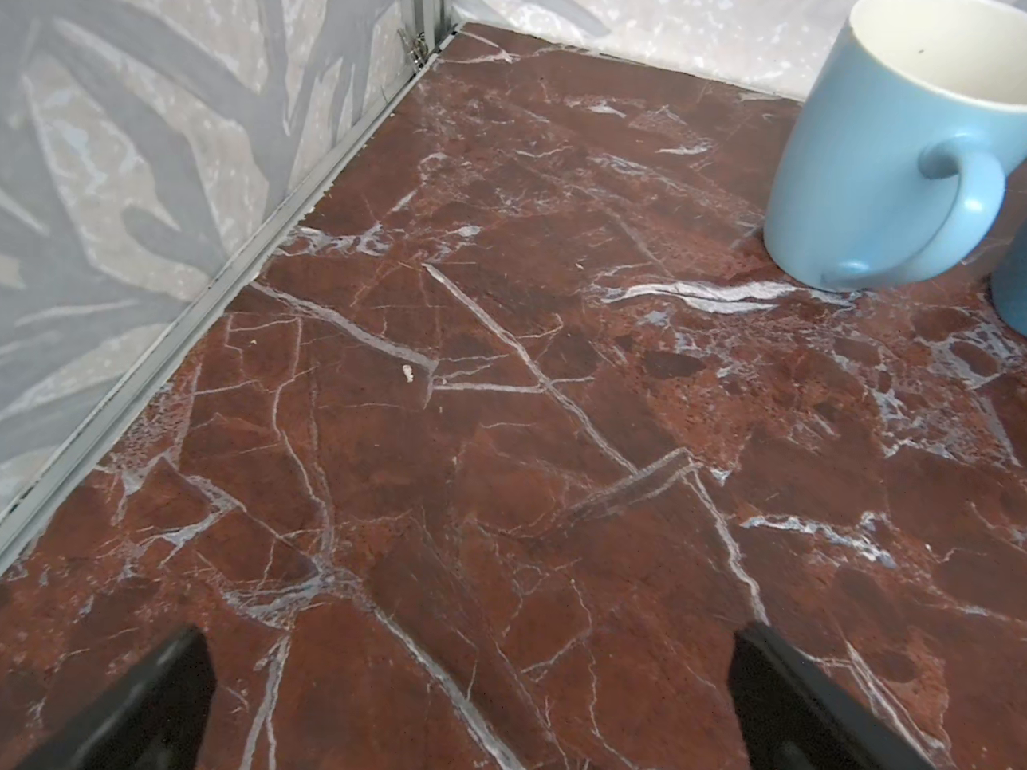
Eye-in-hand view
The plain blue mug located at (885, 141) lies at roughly 21 centimetres from the camera.
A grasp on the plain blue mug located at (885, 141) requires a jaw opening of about 8 centimetres.
